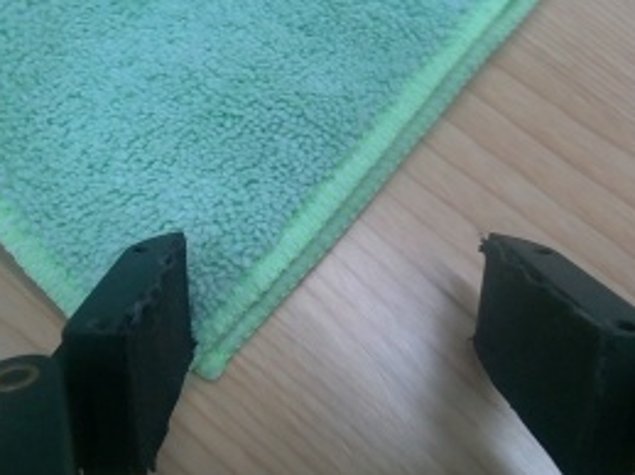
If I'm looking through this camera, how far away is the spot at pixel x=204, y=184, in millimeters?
Its depth is about 101 millimeters.
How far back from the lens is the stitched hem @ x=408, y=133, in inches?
Roughly 5 inches.
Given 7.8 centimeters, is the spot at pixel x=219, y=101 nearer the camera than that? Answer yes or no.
No.
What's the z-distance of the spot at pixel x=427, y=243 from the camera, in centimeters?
Looks like 12 centimeters.
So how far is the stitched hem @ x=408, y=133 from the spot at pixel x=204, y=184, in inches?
Just about 2 inches.
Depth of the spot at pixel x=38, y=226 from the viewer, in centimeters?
10 centimeters or so.
